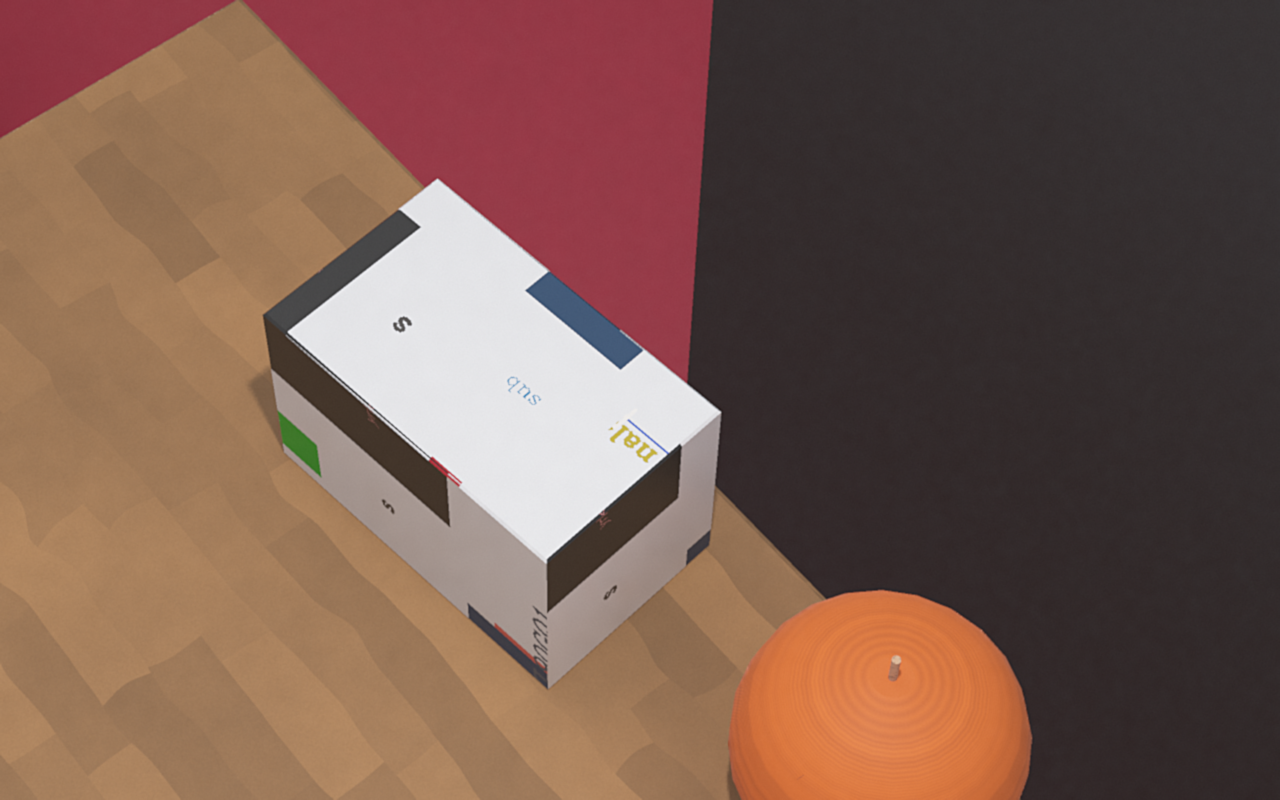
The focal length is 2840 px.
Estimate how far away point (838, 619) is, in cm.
77.0
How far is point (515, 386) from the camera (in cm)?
80.0
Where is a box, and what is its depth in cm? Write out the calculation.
Location: (494, 429)
Edges: (321, 269), (668, 581)
Size in the image = √((668 - 321)² + (581 - 269)²) = 467 px
Real size ≈ 13.9 cm
Distance from the camera = focal length · real size / size in the image = 2840 · 13.9 / 467 = 84.5 cm
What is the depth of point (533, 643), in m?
0.818
